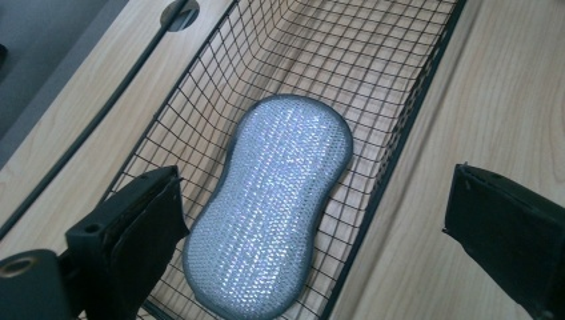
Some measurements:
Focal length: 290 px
How far from the camera would you say the point at (365, 252) is?
(A) 11.7 cm
(B) 20.8 cm
(C) 6.6 cm
(D) 3.7 cm
Answer:
(B)
How far away from the viewer does the point at (224, 88) sit?
(A) 27.8 cm
(B) 54.1 cm
Answer:
(A)
Need the closer of the point at (123, 139) and the point at (516, 58) to the camera.
(A) the point at (516, 58)
(B) the point at (123, 139)
Answer:
(A)
